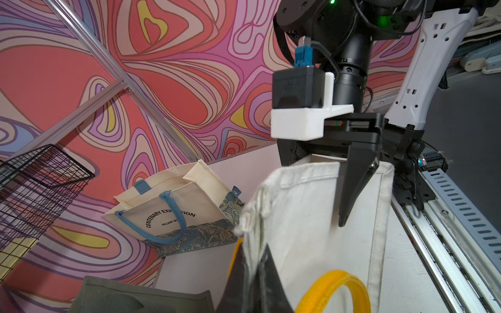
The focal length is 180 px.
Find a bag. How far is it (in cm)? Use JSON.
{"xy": [180, 210], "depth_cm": 44.9}
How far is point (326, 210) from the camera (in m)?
0.160
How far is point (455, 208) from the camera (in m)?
0.371
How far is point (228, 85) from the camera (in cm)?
66.7
